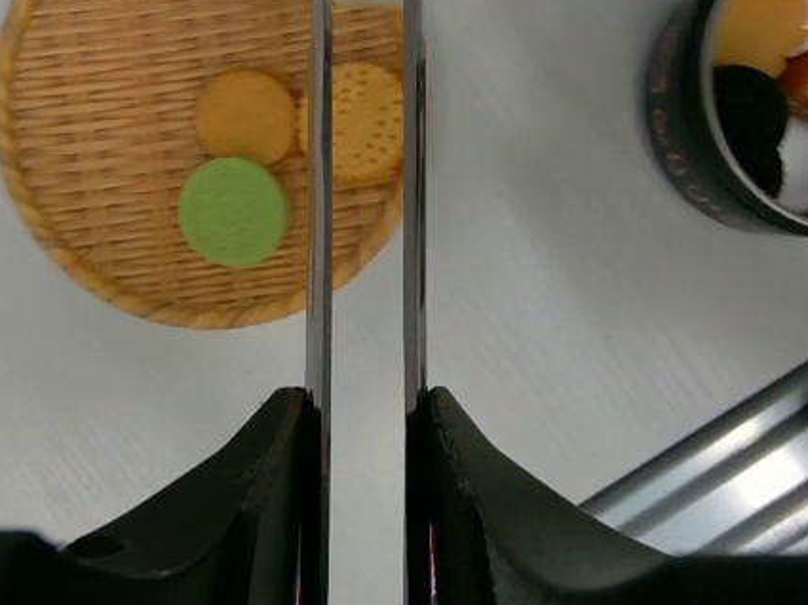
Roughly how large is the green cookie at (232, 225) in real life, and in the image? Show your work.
True span ≈ 4.4 cm
Edge pixels: (232, 158), (232, 267)
Apparent span = 267 - 158 = 109 px
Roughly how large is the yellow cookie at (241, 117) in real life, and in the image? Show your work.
True span ≈ 4.0 cm
Edge pixels: (196, 117), (293, 117)
Apparent span = 293 - 196 = 97 px
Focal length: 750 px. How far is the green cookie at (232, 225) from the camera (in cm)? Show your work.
Distance = focal length · true span / apparent span = 750 · 4.4 / 109 = 30.3 cm
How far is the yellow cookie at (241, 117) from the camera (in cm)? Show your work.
Distance = focal length · true span / apparent span = 750 · 4.0 / 97 = 30.9 cm
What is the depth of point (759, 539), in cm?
33.5
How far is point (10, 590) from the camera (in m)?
0.033
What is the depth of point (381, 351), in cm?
32.9
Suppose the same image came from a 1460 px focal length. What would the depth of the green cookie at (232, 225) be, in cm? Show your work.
Distance = focal length · true span / apparent span = 1460 · 4.4 / 109 = 58.9 cm
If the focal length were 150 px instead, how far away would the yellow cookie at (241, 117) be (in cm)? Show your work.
Distance = focal length · true span / apparent span = 150 · 4.0 / 97 = 6.2 cm
